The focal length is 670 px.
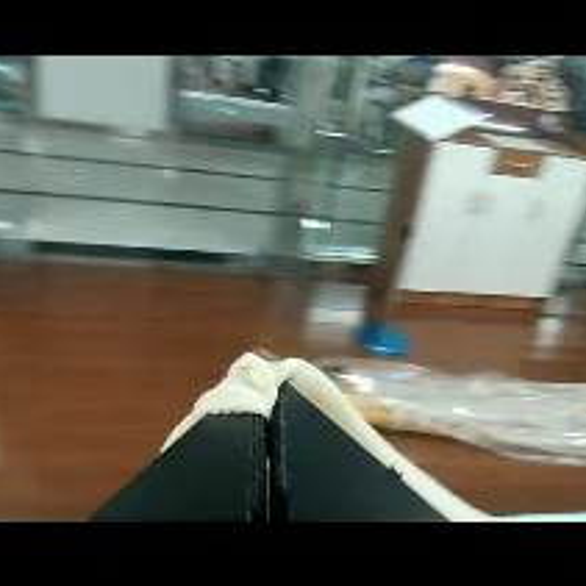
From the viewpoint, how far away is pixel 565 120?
2235 millimetres

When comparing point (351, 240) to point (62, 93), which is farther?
point (351, 240)

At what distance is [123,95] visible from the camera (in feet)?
6.375

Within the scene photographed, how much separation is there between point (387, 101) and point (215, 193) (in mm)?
607

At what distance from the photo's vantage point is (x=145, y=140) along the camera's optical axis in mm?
2003

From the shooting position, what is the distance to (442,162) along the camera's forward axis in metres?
2.123

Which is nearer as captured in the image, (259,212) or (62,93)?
(62,93)

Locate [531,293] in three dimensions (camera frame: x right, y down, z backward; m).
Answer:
(0.873, 0.000, -2.462)

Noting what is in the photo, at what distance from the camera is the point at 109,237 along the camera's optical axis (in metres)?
2.103

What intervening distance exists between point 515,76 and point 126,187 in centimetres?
126.1

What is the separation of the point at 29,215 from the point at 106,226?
231 mm

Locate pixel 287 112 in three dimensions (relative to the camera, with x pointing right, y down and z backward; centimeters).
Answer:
(-1.7, -55.9, -206.8)

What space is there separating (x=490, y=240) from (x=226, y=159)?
94.9cm

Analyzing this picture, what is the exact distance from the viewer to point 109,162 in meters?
2.005

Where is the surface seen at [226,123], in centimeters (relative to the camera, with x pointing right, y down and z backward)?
(-20.5, -52.2, -205.6)

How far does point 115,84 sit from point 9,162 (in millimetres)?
378

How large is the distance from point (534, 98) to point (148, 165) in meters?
1.247

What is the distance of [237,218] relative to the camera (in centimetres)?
219.6

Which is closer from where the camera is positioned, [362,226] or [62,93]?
[62,93]

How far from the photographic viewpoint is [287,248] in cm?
228.3

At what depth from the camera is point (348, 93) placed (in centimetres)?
203.3
